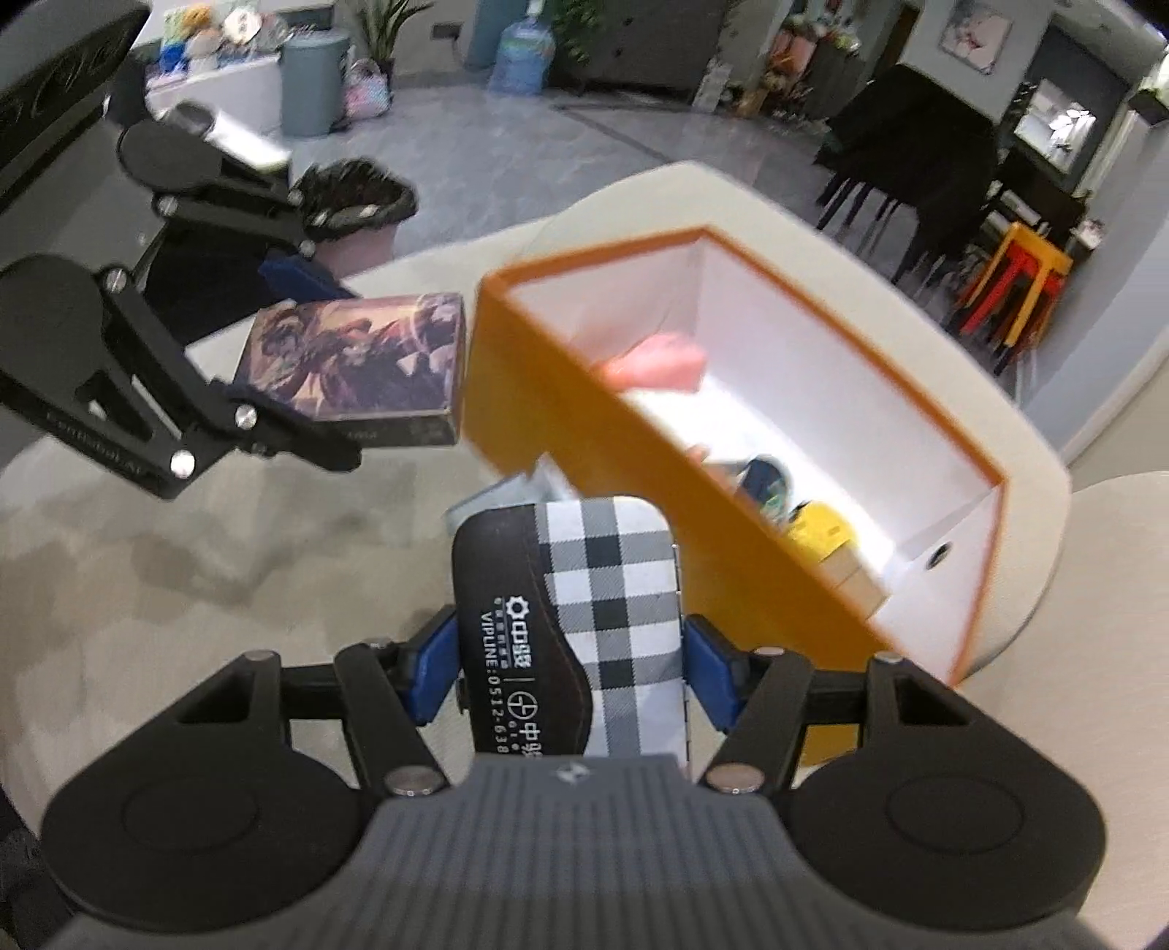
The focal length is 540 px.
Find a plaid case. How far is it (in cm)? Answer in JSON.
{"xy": [578, 622], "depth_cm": 11.6}
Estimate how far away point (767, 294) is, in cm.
34.6
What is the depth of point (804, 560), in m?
0.183
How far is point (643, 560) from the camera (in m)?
0.118
